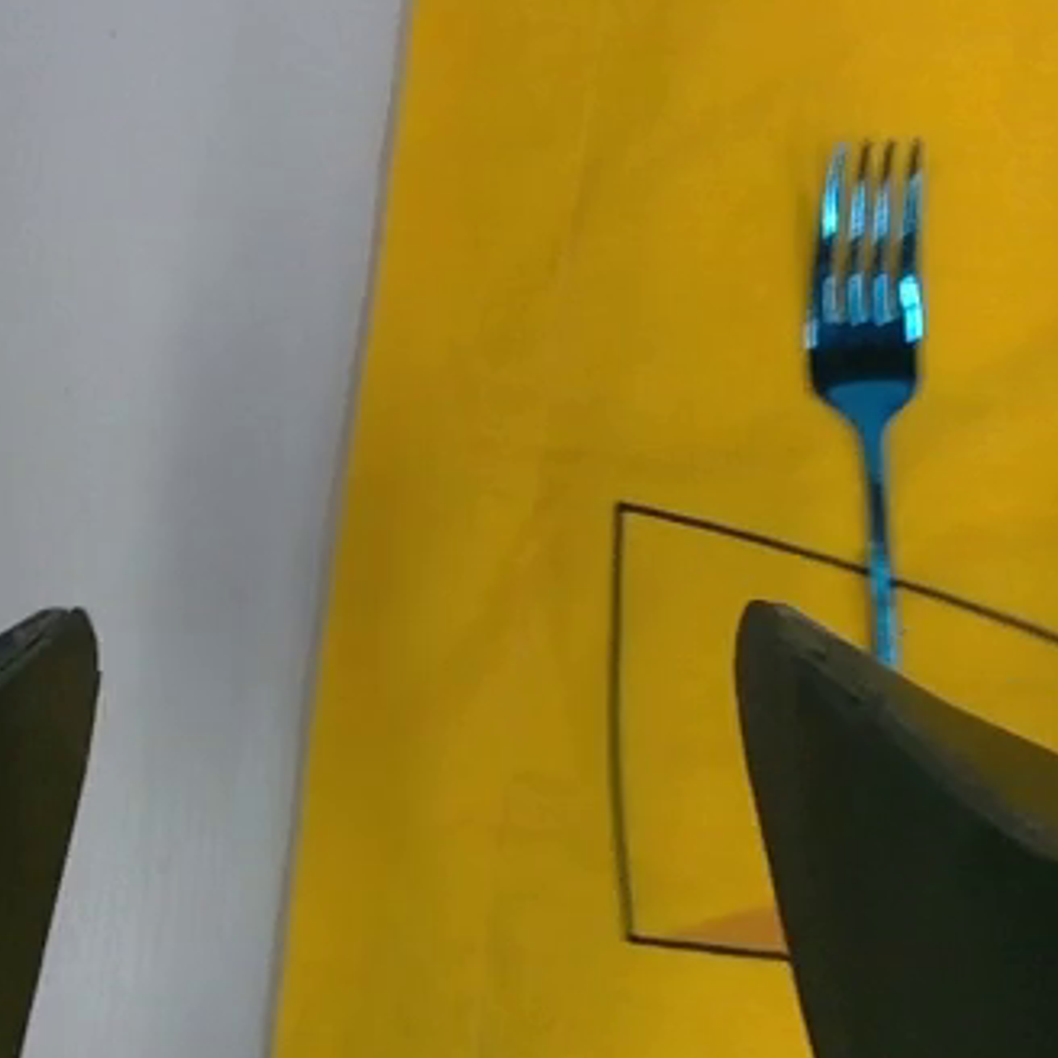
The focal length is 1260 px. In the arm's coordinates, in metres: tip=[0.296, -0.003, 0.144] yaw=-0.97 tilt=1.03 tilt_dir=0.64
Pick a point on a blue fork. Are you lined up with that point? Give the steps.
Blue fork: at (862, 324)
Spot straight below the gripper: (462, 661)
Error right in the picture: about 0.087 m
Error up in the picture: about 0.071 m
Picture right, in the arm's axes = (cos(yaw), sin(yaw)) = (cos(-0.97), sin(-0.97)) = (0.565, -0.825)
Picture up, in the arm's axes = (-sin(yaw), cos(yaw)) = (0.825, 0.565)
Move = error right * picture right + error up * picture up = 0.087 * (0.565, -0.825) + 0.071 * (0.825, 0.565) = (0.108, -0.032) m
Target = tip + move = (0.296, -0.003) + (0.108, -0.032) = (0.404, -0.035) m
Length of the move = sqrt(0.108^2 + (-0.032)^2) = 0.113 m
Lined up (within 0.02 m)? 0.113 >= 0.02, so no
